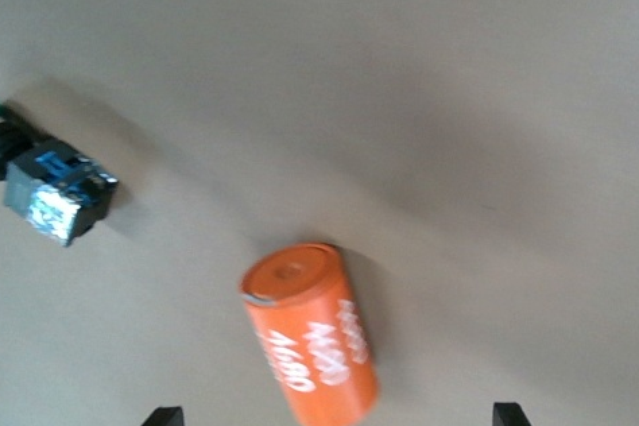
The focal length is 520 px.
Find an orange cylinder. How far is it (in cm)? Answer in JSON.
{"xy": [314, 335], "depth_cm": 22.4}
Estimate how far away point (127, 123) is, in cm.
24.7
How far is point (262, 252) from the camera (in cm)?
26.2
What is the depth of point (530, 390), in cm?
24.8
